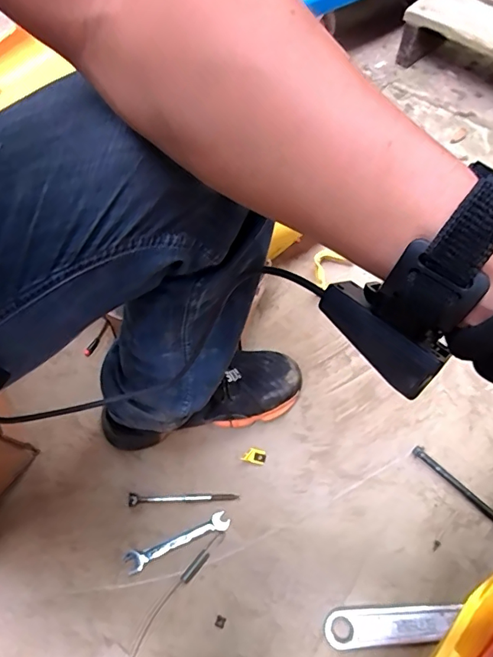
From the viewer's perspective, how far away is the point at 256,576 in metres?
0.55

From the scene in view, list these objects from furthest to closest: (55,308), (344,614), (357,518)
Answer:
(357,518) > (344,614) > (55,308)

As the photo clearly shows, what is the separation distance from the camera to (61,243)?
0.931 ft

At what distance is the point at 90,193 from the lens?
26.9 centimetres

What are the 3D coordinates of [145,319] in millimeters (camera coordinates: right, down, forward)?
(-89, -8, 405)

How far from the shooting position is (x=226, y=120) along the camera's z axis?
19.4 centimetres

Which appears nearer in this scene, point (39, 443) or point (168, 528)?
point (168, 528)

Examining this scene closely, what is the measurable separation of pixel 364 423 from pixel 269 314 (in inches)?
8.74

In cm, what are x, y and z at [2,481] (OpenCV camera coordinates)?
(-29.7, 18.7, 56.2)

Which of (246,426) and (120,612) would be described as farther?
(246,426)

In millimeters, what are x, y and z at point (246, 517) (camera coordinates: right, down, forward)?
(0, 241, 586)

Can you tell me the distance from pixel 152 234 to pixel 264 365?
14.19 inches

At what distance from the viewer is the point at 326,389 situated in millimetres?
678

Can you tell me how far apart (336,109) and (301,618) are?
547 millimetres

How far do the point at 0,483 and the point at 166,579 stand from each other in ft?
0.76

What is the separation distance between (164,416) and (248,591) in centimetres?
23.7

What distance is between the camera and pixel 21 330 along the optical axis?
32.6cm

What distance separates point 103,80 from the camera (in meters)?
0.21

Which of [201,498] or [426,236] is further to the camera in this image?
[201,498]

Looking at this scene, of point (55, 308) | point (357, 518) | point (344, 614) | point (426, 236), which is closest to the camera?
point (426, 236)

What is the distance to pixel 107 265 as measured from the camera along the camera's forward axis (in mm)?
301

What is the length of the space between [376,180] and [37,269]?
21.6 centimetres

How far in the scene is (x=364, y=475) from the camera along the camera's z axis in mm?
612
